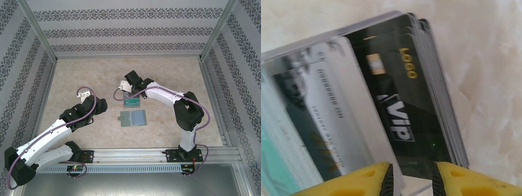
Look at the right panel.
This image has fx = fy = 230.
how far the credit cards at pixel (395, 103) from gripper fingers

The fingertips are 39 millimetres from the credit cards at pixel (395, 103).

